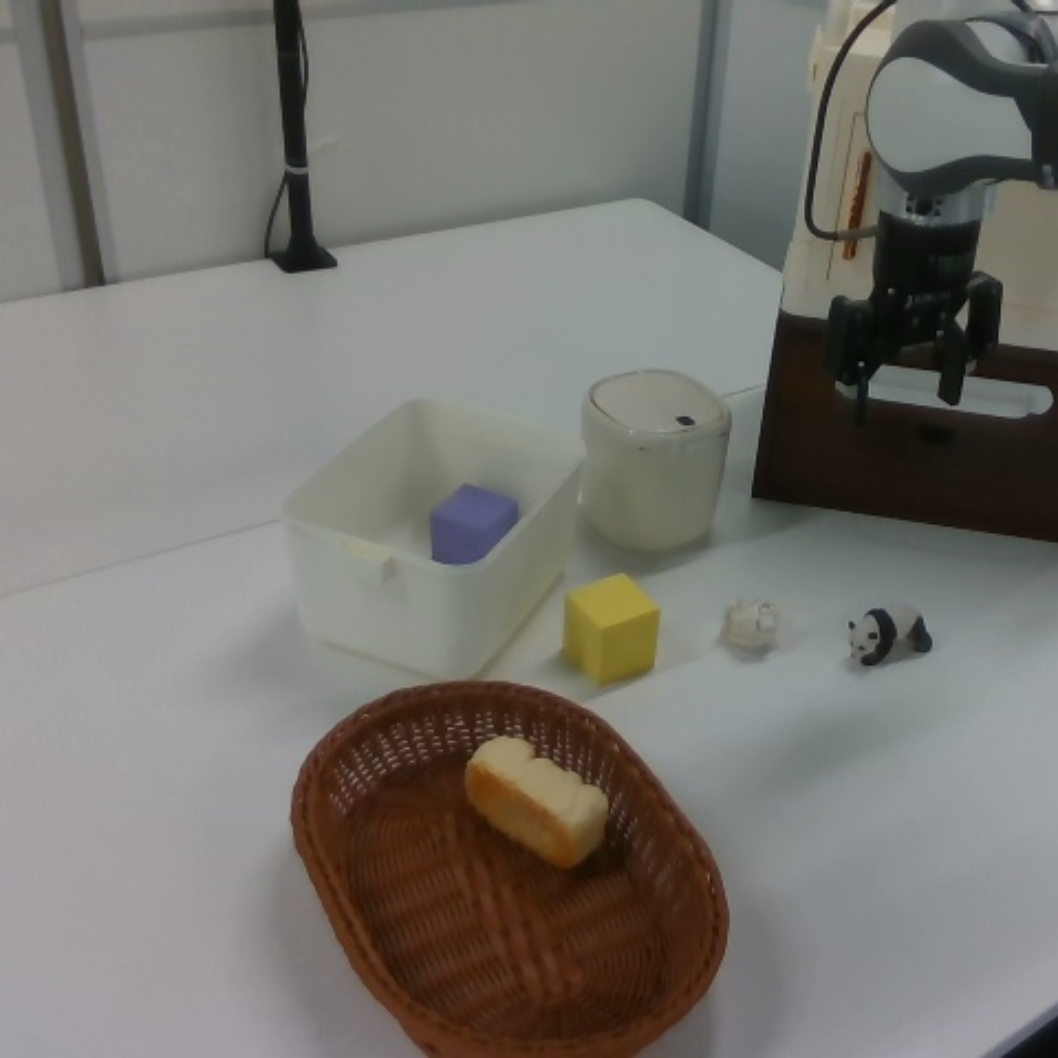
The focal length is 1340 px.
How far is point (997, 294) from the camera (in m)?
1.035
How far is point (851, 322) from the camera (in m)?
0.987
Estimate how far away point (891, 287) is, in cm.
98.7
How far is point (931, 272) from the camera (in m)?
0.968
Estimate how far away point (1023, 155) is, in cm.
75.2
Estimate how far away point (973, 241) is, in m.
0.968
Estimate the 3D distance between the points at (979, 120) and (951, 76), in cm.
3.2
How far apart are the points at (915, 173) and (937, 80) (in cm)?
5.7
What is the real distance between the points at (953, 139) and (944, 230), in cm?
18.6
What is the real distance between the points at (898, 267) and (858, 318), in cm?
4.6
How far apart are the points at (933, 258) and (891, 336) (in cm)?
7.0
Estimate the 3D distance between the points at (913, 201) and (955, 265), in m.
0.060
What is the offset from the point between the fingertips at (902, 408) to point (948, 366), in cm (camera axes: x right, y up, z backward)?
3.8, 3.4, -0.5
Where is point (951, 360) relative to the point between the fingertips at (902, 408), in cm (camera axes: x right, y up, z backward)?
3.9, 3.9, -0.1
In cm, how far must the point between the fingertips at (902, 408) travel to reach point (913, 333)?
7.3
